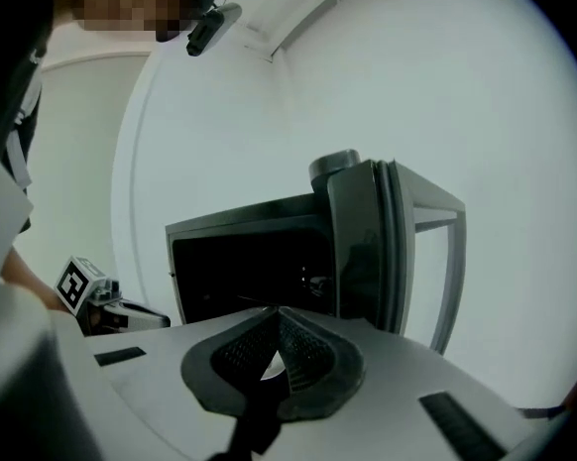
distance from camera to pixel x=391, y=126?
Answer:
52.8 centimeters
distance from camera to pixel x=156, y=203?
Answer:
46.7 centimeters
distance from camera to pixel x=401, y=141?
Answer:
51.7 centimeters
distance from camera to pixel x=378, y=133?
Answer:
57.5 centimeters
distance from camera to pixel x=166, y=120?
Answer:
42.3 centimeters
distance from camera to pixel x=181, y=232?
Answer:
23.1 centimeters
